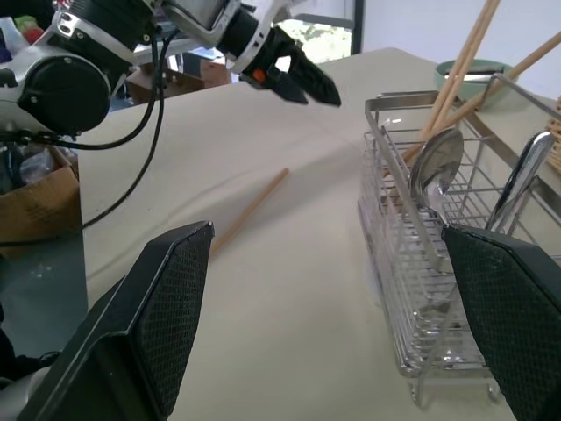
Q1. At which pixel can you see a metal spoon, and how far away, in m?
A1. column 436, row 171, 0.212 m

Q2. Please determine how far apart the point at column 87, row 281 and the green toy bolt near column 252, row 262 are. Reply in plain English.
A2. I don't see the green toy bolt anywhere in the frame.

